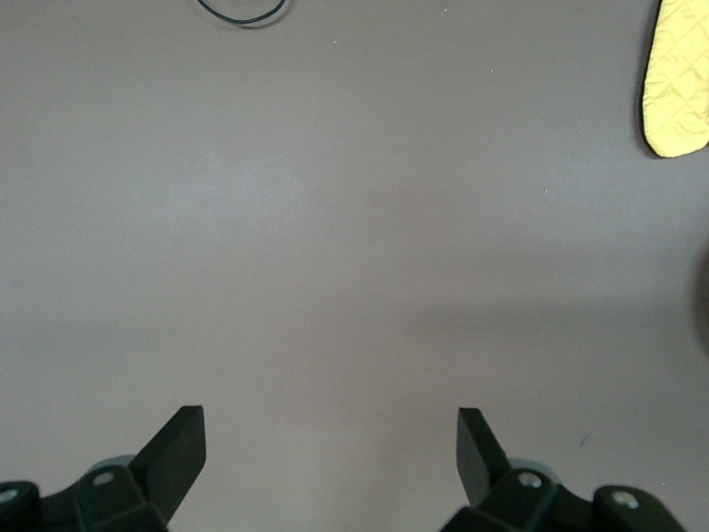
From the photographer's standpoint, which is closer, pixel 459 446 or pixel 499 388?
pixel 459 446

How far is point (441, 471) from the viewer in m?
0.656

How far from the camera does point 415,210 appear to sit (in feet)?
2.002

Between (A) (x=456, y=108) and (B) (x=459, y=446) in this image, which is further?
(A) (x=456, y=108)

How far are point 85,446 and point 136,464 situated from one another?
2.306 ft

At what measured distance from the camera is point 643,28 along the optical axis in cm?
57.2

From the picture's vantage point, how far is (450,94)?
59.1 centimetres

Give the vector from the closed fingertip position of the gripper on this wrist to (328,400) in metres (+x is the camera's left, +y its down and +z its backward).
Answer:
(0.034, 0.134, -0.484)

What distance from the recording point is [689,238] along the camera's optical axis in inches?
23.76

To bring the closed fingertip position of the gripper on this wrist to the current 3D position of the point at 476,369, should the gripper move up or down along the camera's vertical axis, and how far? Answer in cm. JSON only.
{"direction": "down", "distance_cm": 8.4}

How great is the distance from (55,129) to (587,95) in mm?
753

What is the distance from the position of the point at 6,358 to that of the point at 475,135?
0.781m

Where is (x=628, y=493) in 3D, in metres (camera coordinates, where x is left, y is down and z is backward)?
(-0.063, 0.052, -0.099)

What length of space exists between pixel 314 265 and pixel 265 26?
1.110ft

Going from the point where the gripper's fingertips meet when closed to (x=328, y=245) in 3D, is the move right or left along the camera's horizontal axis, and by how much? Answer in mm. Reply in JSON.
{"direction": "left", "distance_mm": 32}

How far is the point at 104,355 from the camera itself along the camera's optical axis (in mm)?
652

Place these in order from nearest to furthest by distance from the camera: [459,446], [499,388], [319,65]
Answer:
[459,446] < [319,65] < [499,388]

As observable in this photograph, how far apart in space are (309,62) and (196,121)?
0.180 meters

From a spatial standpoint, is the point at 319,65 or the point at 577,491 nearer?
the point at 319,65

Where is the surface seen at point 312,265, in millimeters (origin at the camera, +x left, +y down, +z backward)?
(65, -8, -624)

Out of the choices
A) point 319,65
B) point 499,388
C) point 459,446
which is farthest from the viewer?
point 499,388

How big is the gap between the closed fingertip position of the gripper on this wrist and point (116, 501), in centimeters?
8.2

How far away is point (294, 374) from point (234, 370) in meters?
0.091

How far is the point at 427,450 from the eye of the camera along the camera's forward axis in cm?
65.3

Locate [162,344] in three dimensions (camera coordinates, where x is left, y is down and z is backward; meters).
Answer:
(0.296, 0.111, -0.647)

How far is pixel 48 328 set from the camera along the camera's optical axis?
0.650 meters

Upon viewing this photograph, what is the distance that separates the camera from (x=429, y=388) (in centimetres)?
64.1
